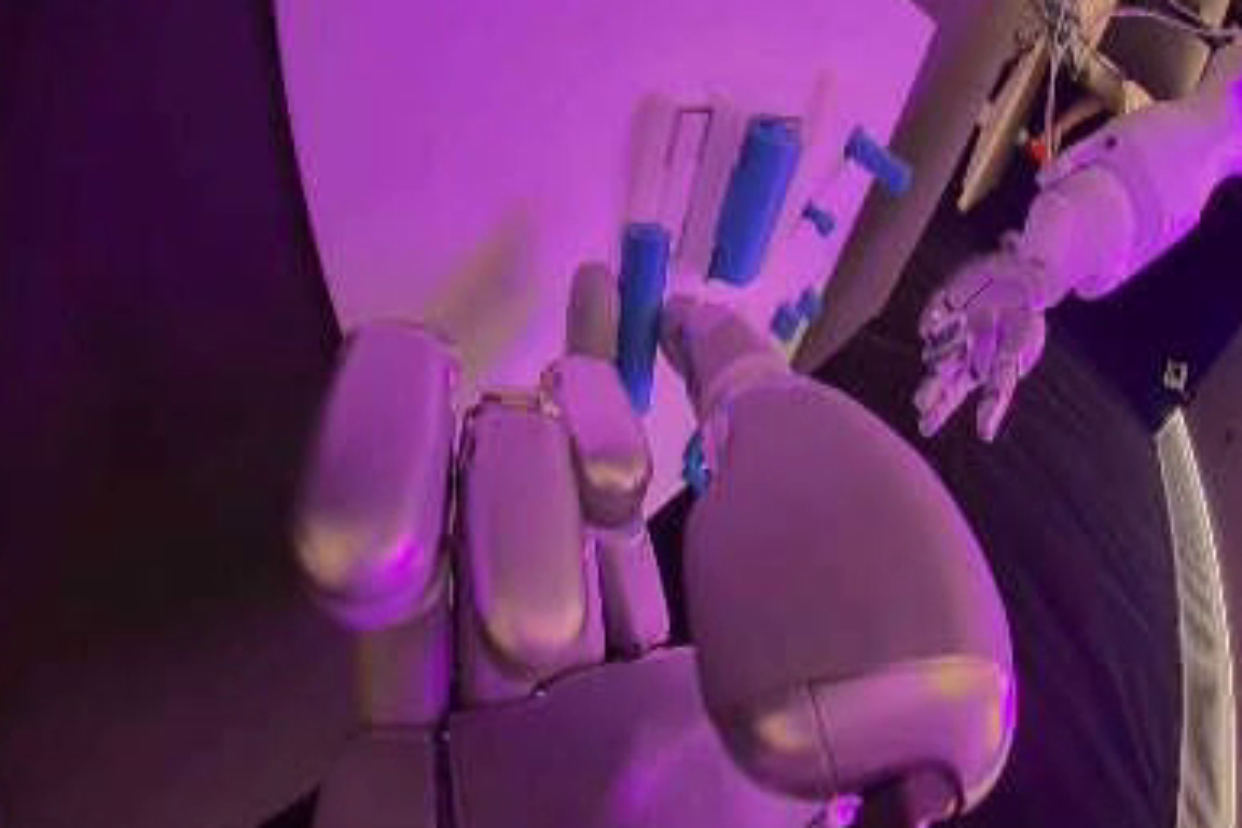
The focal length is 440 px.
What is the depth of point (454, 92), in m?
0.093
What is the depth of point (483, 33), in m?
0.089
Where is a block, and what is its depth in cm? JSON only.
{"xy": [758, 195], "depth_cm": 16.9}
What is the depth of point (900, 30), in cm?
22.6
